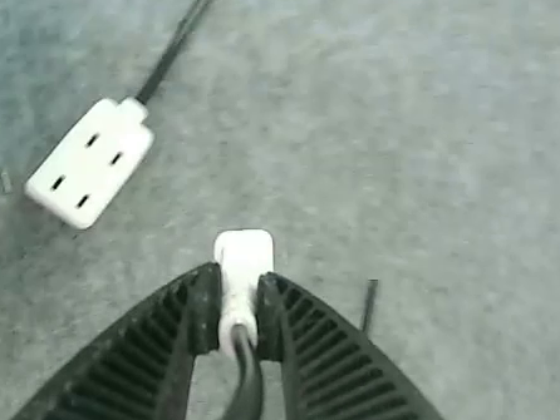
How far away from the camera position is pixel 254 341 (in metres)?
0.126

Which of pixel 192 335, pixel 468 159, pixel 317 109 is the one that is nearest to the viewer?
pixel 192 335

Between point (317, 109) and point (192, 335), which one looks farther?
point (317, 109)

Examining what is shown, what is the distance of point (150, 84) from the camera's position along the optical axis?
0.854ft

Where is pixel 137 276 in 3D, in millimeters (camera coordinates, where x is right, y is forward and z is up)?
(-65, 258, -30)

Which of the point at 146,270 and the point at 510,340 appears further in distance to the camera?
the point at 510,340

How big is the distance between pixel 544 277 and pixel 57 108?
1.030ft

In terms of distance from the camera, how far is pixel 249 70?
28.4cm

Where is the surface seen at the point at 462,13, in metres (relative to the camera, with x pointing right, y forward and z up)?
(0.113, 0.348, 0.122)

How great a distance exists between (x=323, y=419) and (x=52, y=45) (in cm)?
21.4

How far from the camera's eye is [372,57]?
12.51 inches

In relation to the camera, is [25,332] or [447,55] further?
[447,55]

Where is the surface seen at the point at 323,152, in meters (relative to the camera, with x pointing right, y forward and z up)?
(0.023, 0.303, 0.031)

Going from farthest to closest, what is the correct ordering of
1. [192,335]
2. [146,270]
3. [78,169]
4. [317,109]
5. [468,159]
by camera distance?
[468,159], [317,109], [146,270], [78,169], [192,335]

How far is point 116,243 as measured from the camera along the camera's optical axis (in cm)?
25.4

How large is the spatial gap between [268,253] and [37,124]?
14.3 cm

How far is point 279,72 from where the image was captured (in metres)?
0.291

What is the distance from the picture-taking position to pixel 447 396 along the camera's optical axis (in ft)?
1.106

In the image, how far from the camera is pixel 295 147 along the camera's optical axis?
0.295m

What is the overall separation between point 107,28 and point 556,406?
1.174 ft

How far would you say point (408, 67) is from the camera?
0.329 m

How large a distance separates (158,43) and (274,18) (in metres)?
0.064
